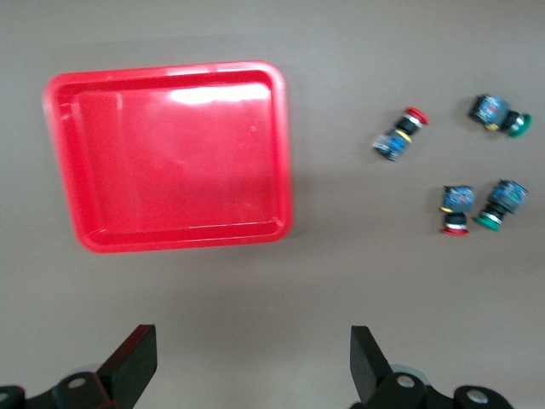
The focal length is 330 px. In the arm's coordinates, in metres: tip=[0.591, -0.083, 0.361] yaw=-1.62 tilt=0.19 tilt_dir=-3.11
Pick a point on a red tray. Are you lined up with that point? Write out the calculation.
Red tray: at (173, 153)
Going straight down, the gripper lands at: (264, 184)
Offset right in the image ≈ -0.138 m
Offset up in the image ≈ 0.050 m
Image right, in the arm's axes = (cos(yaw), sin(yaw)) = (cos(-1.62), sin(-1.62)) = (-0.049, -0.999)
Image up, in the arm's axes = (-sin(yaw), cos(yaw)) = (0.999, -0.049)
Move = offset right × image right + offset up × image up = -0.138 × (-0.049, -0.999) + 0.050 × (0.999, -0.049) = (0.057, 0.135) m
New position = tip + move = (0.591, -0.083) + (0.057, 0.135) = (0.648, 0.052) m
Distance to move = √(0.057² + 0.135²) = 0.147 m
Lined up (within 0.02 m)? 0.147 ≥ 0.02, so no
